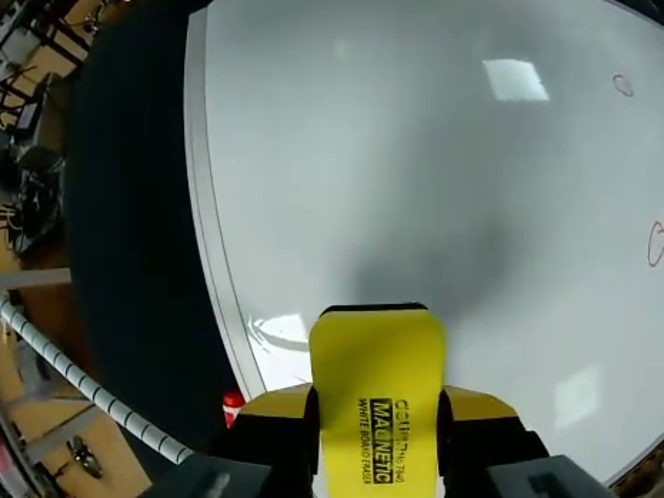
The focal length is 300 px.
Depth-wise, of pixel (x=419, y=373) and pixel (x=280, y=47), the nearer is pixel (x=419, y=373).
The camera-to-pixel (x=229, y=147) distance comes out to 0.178 metres.
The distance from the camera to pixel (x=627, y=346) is 0.150 metres.
